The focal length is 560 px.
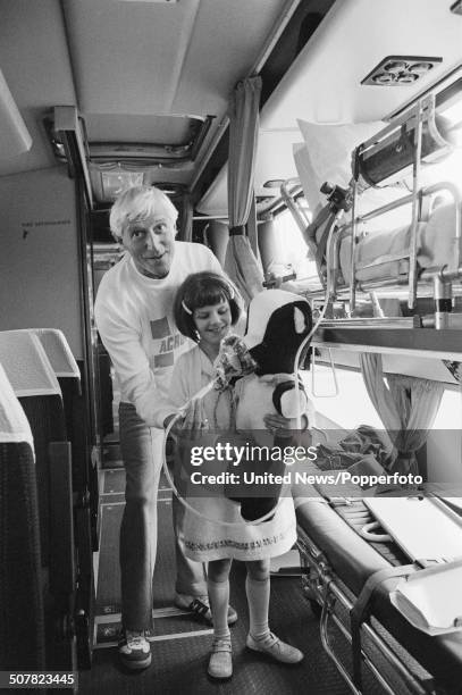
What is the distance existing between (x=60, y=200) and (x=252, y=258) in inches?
93.3

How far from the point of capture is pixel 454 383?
9.76 feet

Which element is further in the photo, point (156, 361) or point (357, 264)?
point (156, 361)

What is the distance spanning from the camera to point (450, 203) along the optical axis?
144 cm

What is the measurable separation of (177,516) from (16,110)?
7.82 feet

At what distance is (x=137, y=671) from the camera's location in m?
2.35

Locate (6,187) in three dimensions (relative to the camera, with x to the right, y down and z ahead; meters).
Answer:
(-1.79, -1.27, 4.48)

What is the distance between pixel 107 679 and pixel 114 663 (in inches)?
4.3

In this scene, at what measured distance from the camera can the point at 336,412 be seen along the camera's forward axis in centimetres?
440

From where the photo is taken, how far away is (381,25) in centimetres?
227

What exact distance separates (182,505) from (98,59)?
226 cm

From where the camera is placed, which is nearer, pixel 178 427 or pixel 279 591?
pixel 178 427

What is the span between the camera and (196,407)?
6.24ft

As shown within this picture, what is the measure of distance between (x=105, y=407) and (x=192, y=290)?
4.44 m

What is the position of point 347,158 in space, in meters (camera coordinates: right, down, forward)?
(0.51, -0.83, 2.47)

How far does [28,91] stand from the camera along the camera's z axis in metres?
3.21

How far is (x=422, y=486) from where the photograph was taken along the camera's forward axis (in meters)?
3.21

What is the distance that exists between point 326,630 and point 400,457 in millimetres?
1541

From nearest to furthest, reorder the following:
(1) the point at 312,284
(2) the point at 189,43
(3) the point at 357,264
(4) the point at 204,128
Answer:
(3) the point at 357,264 → (2) the point at 189,43 → (1) the point at 312,284 → (4) the point at 204,128

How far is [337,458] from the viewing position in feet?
11.3

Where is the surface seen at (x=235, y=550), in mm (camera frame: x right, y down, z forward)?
(17, 767, 2129)

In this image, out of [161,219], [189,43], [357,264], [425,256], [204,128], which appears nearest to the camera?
[425,256]

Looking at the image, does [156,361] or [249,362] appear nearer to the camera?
[249,362]
